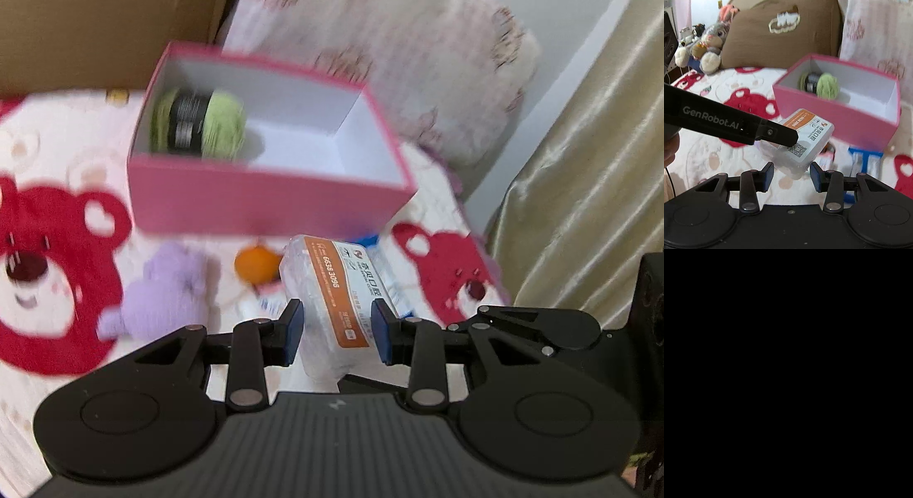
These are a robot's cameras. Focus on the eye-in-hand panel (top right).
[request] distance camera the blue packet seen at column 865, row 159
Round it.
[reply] About 26 centimeters.
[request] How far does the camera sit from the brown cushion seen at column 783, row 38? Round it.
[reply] About 48 centimeters.
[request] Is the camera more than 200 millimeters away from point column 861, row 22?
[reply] Yes.
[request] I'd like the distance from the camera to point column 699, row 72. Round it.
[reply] About 74 centimeters.
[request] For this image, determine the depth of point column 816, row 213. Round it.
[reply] About 5 centimeters.
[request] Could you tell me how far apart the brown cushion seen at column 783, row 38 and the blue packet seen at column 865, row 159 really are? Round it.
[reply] About 49 centimeters.
